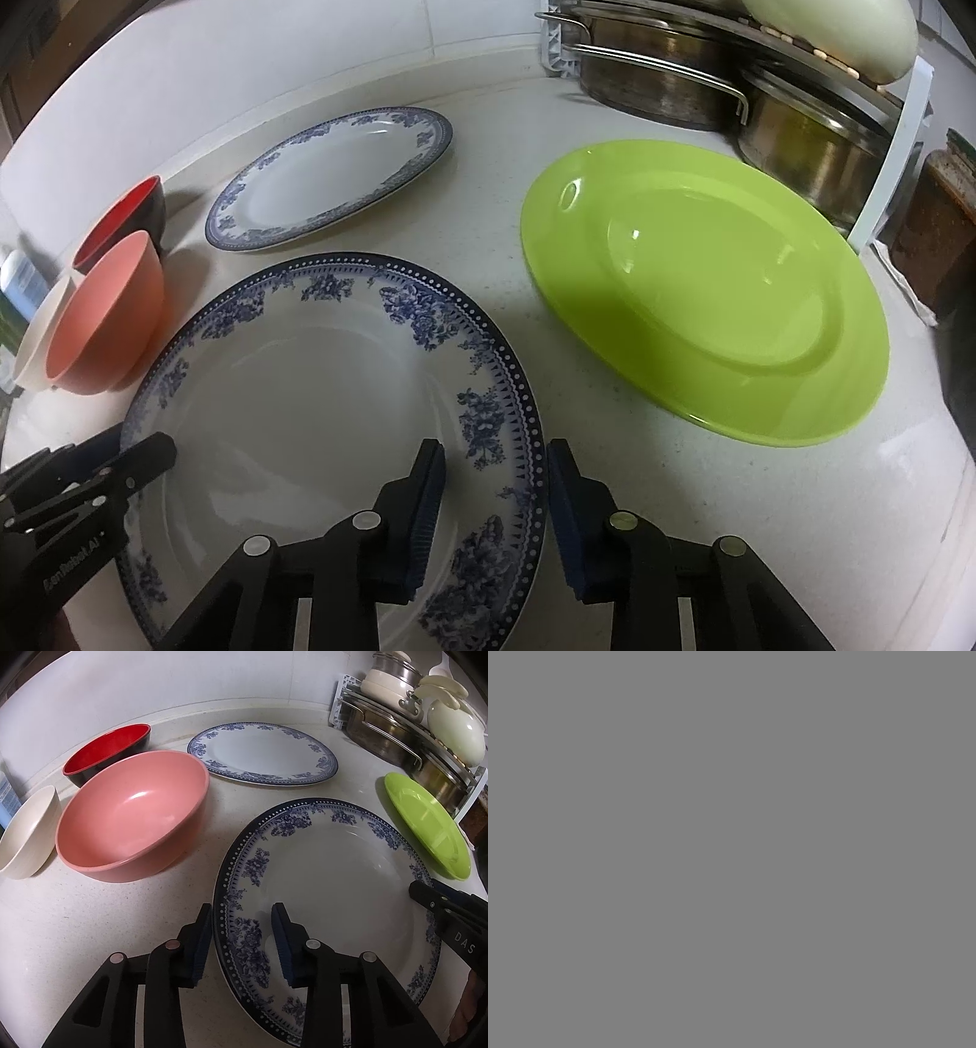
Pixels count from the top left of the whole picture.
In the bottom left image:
the spot at x=236, y=979/the smaller blue-patterned plate seen at x=263, y=752 farther from lens	The smaller blue-patterned plate seen at x=263, y=752.
the smaller blue-patterned plate seen at x=263, y=752–the large blue-patterned plate seen at x=332, y=884 distance	209 millimetres.
the pink bowl seen at x=131, y=815 minus the white counter seen at x=87, y=913 depth	42 millimetres.
